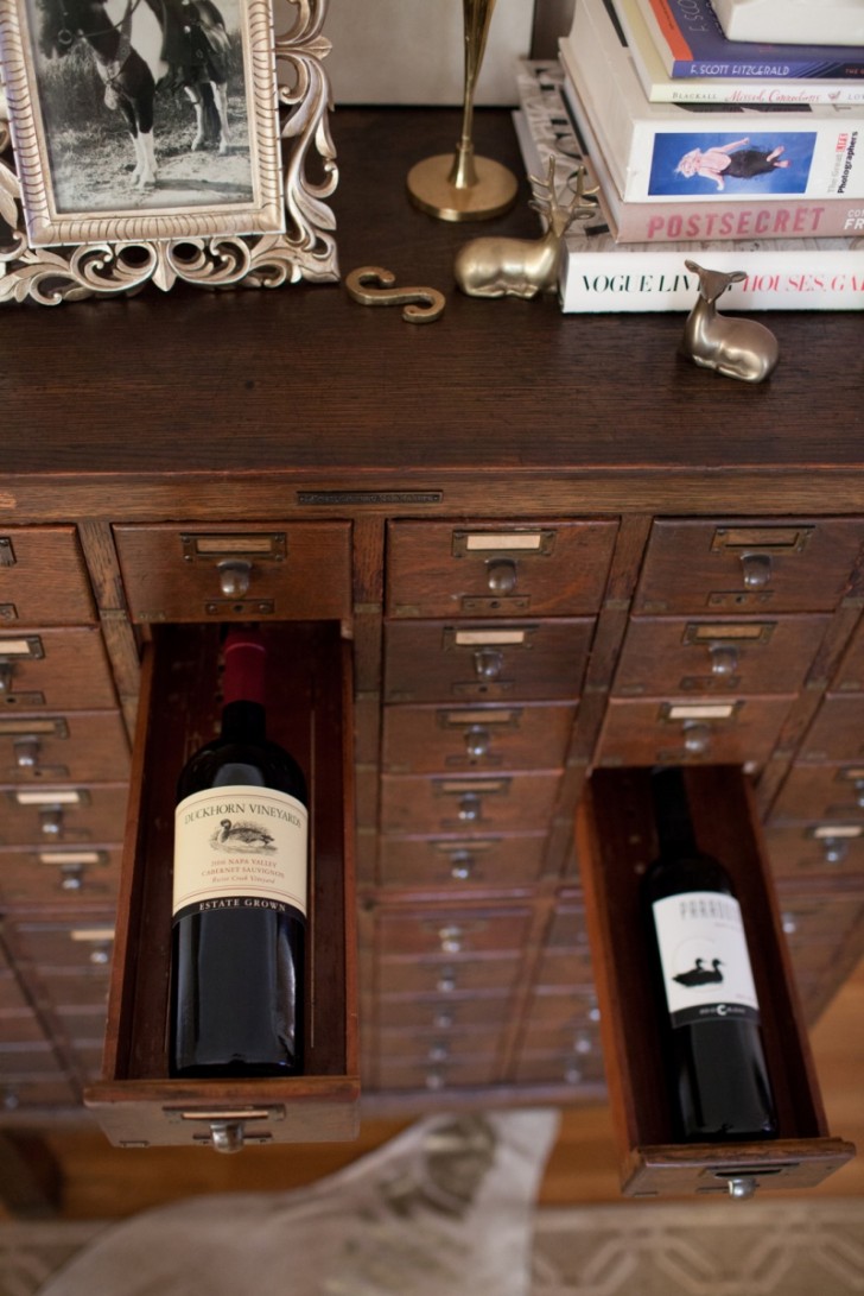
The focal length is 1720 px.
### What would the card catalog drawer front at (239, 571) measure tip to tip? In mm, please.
Maybe 144 millimeters.

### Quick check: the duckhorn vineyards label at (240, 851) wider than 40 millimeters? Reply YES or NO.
YES

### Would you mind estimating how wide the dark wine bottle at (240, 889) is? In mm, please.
Probably around 78 millimeters.

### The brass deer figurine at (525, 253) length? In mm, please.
Roughly 108 millimeters.

